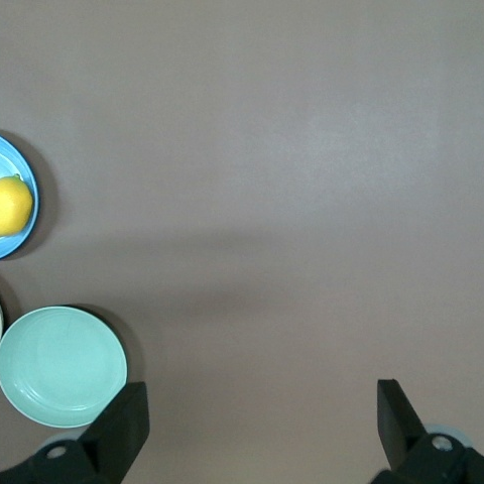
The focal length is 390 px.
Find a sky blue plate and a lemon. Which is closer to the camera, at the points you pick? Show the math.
Sky blue plate: at (59, 358), depth ≈ 61.0 cm
Lemon: at (3, 207), depth ≈ 52.2 cm
Depths: 52.2 < 61.0
Answer: lemon
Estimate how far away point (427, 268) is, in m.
0.60
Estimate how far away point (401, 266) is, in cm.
60.4
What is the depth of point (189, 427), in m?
0.64
